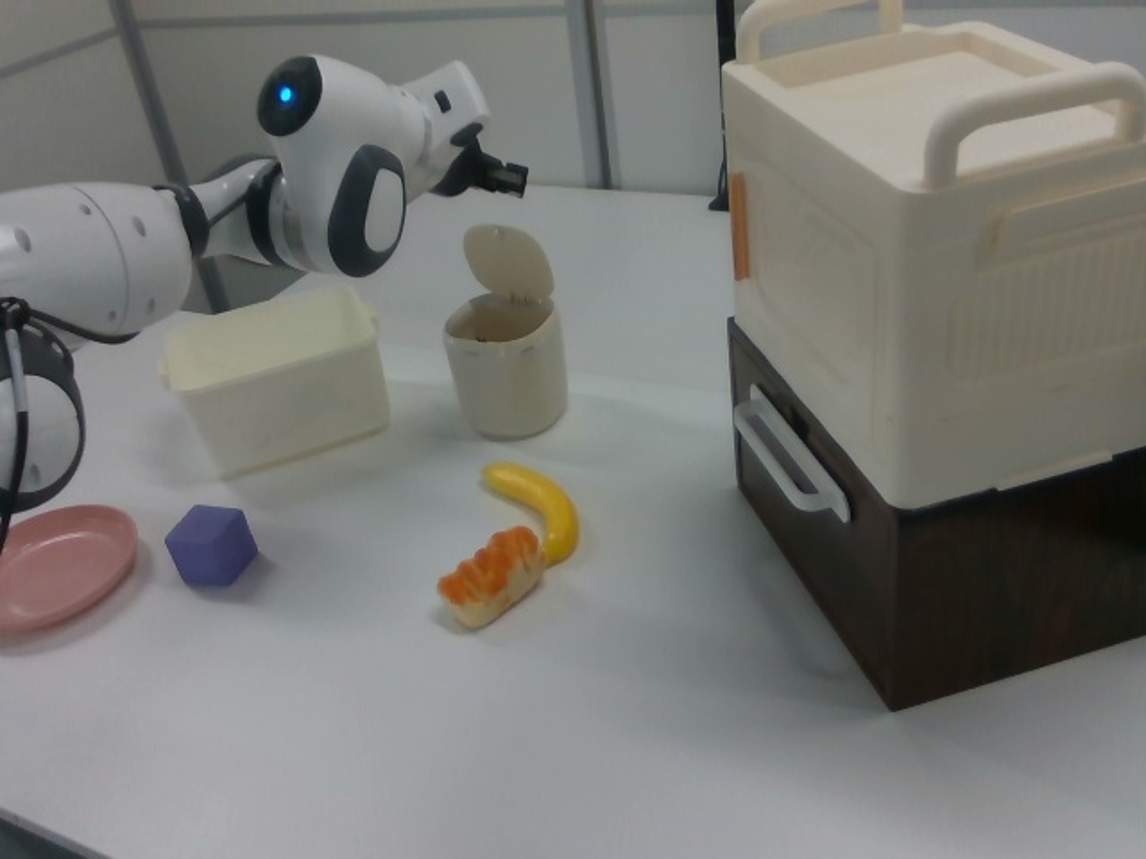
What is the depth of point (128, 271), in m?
0.735
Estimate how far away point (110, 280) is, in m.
0.724
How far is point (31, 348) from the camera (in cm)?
64.3
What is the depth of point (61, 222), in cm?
70.4
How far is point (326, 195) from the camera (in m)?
0.914
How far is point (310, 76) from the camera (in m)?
0.889
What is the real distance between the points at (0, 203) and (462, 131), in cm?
42.2
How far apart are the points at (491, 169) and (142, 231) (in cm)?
43.2
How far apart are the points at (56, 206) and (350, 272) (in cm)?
28.2
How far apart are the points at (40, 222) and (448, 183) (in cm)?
44.0
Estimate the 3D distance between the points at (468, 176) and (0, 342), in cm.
53.5
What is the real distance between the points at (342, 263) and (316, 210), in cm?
5.1
